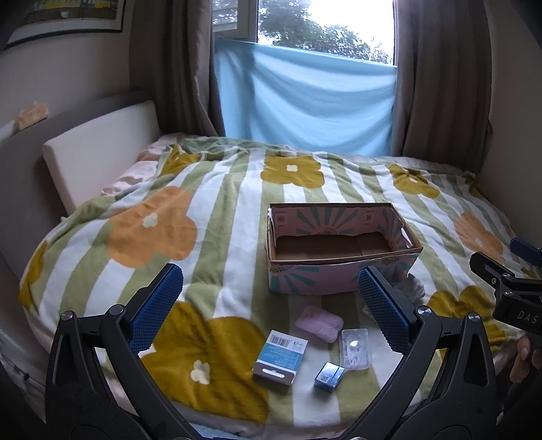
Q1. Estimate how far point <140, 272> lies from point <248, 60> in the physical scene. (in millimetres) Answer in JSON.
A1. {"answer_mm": 1100}

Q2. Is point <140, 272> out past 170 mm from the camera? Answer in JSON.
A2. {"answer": true}

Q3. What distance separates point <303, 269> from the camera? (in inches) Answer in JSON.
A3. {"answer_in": 13.6}

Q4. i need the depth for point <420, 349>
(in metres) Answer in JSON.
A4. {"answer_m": 0.046}

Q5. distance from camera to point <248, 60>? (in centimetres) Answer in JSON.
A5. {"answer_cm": 90.2}

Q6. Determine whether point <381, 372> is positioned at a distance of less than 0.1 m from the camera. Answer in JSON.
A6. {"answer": false}

